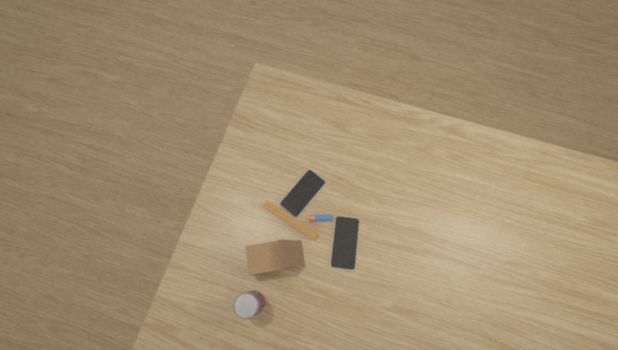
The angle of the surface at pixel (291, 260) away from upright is 27°.
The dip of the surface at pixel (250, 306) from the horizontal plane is 0°.
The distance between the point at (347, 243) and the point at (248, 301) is 33.4 centimeters.
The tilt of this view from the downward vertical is 17°.
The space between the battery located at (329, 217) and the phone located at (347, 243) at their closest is 0.8 centimeters.
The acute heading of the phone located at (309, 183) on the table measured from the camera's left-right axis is 50°.
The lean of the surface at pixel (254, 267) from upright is 90°.
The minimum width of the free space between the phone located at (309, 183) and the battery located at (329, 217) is 2.5 centimeters.
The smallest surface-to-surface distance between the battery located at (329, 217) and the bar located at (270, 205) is 1.6 centimeters.
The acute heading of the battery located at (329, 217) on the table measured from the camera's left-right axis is 2°.
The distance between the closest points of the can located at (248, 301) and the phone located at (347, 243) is 21.3 centimeters.
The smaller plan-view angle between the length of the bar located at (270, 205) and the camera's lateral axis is 33°.
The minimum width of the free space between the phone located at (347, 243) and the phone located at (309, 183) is 9.0 centimeters.
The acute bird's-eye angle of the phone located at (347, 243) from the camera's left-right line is 82°.
